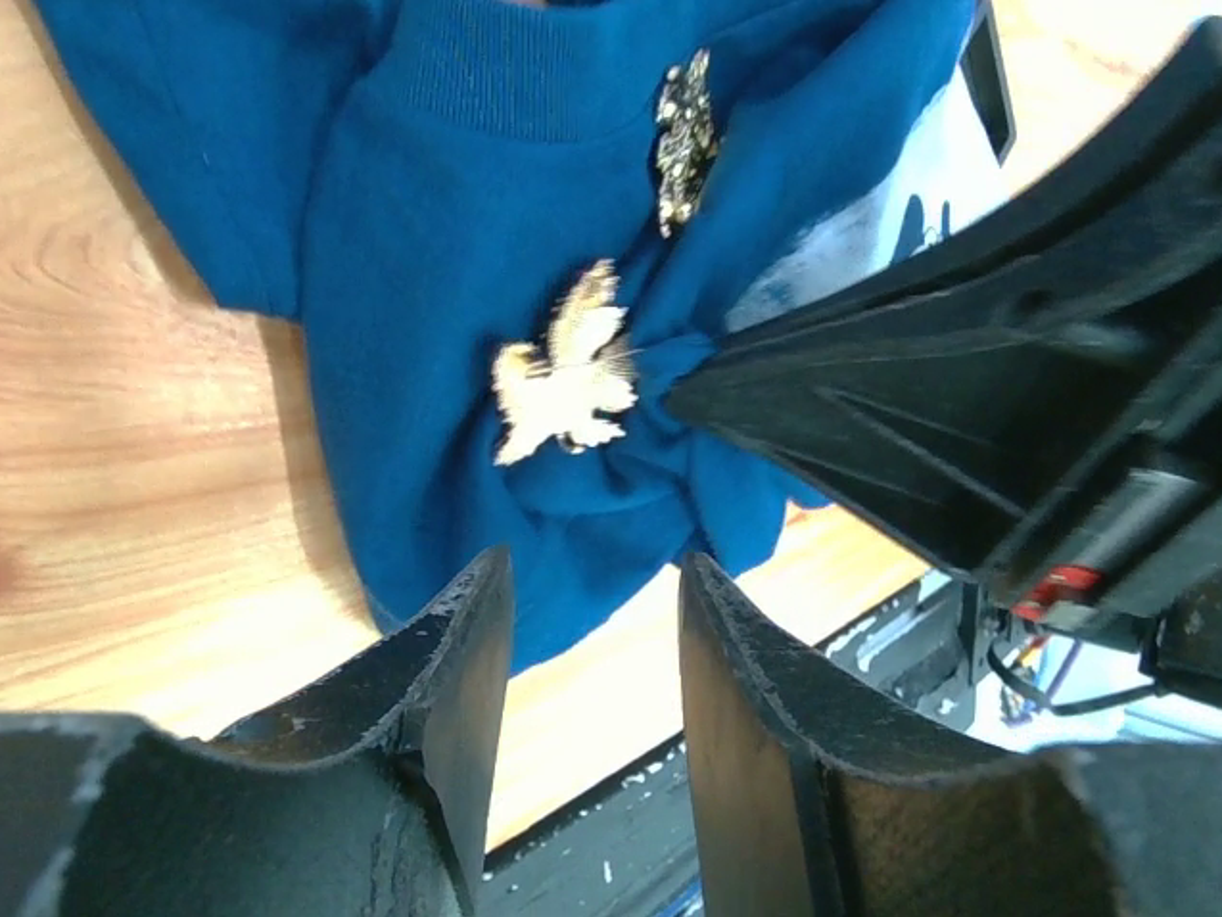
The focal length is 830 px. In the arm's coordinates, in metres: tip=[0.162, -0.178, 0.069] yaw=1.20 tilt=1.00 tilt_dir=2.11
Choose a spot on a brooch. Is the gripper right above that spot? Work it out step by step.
Brooch: pixel (566, 384)
Spot straight below the gripper: (455, 523)
Offset right in the image ≈ 0.018 m
Offset up in the image ≈ 0.030 m
Image right, in the arm's axes = (cos(yaw), sin(yaw)) = (cos(1.20), sin(1.20)) = (0.362, 0.932)
Image up, in the arm's axes = (-sin(yaw), cos(yaw)) = (-0.932, 0.362)
Move = offset right × image right + offset up × image up = 0.018 × (0.362, 0.932) + 0.030 × (-0.932, 0.362) = (-0.021, 0.028) m
New position = tip + move = (0.162, -0.178) + (-0.021, 0.028) = (0.141, -0.150) m
Length of the move = √((-0.021)² + 0.028²) = 0.035 m
Lined up (within 0.02 m)? 0.035 ≥ 0.02, so no
